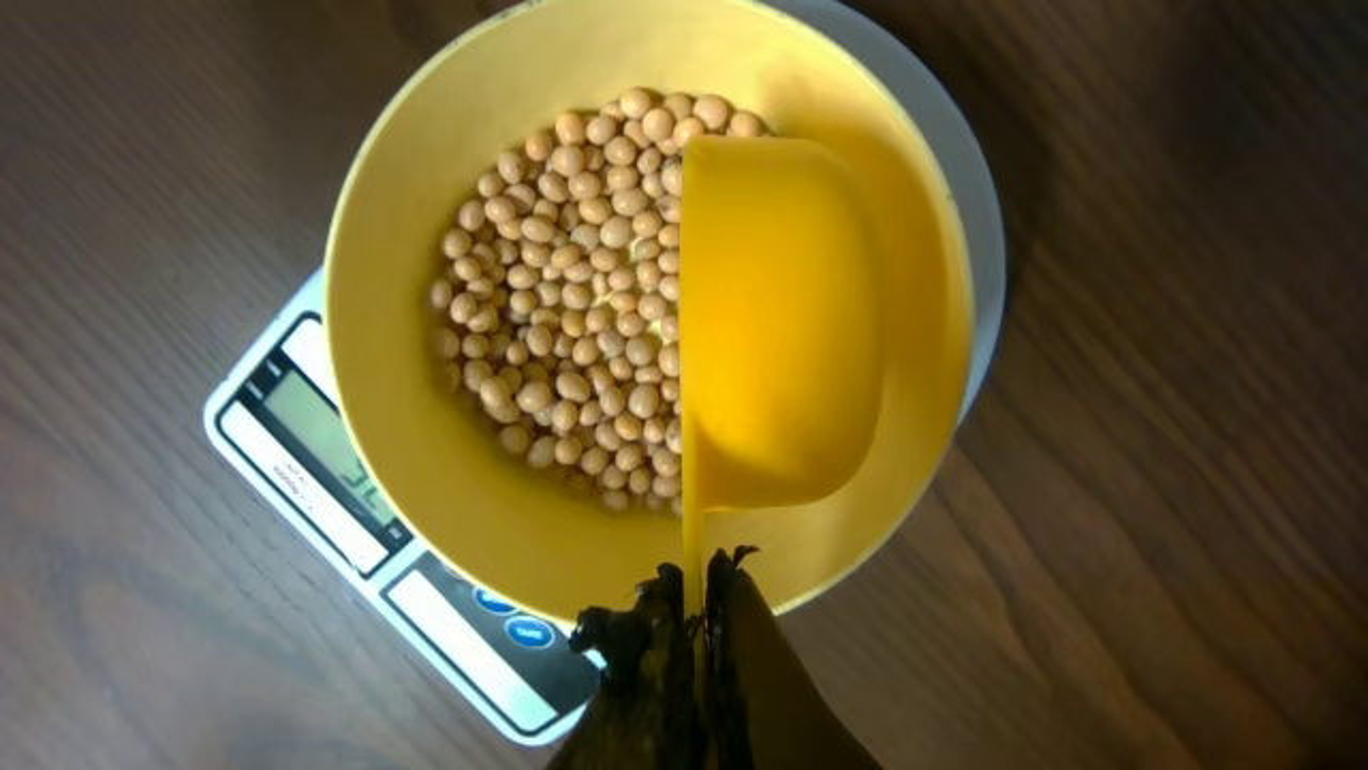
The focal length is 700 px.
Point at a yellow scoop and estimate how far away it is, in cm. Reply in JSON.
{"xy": [781, 351], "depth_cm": 9.2}
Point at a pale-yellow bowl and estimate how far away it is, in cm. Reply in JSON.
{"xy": [552, 56], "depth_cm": 13.1}
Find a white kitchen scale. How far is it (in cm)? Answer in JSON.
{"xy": [496, 649], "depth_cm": 21.6}
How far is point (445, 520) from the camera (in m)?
0.143
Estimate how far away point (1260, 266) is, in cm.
19.4
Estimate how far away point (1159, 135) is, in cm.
18.9
